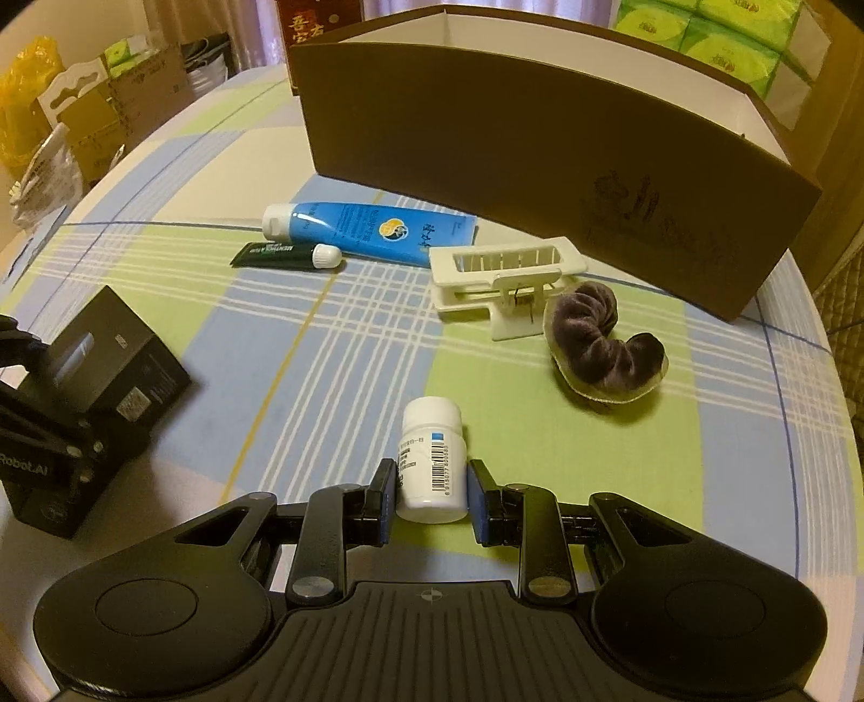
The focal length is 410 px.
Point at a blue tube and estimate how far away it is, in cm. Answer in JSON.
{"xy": [373, 230], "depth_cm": 24.4}
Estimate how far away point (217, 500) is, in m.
0.163
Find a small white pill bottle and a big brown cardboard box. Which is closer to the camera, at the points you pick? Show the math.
Small white pill bottle: pixel (432, 464), depth ≈ 13.1 cm
Big brown cardboard box: pixel (540, 135), depth ≈ 19.0 cm
Comparison: 13.1 < 19.0
Closer: small white pill bottle
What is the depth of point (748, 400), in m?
0.187
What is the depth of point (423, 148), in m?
0.235
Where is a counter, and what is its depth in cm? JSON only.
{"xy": [335, 345], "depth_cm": 21.2}
